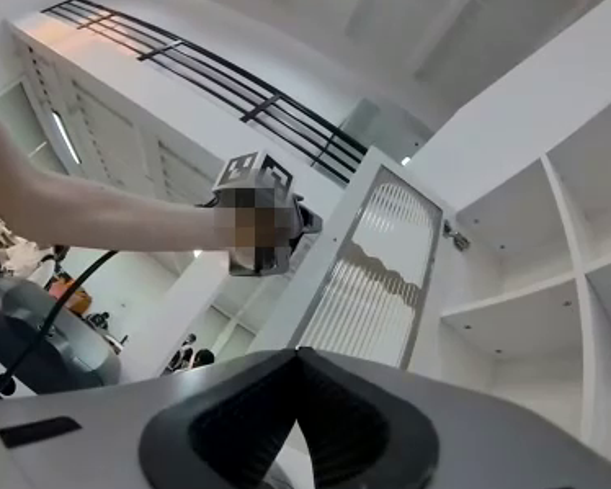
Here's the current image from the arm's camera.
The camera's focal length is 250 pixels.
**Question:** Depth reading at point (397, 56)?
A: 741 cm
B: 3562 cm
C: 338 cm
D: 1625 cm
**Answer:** C

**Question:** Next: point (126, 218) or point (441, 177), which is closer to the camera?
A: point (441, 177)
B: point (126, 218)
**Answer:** B

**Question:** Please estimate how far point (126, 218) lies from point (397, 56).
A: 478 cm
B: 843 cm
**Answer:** A

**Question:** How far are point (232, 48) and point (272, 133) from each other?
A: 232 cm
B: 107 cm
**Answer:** A

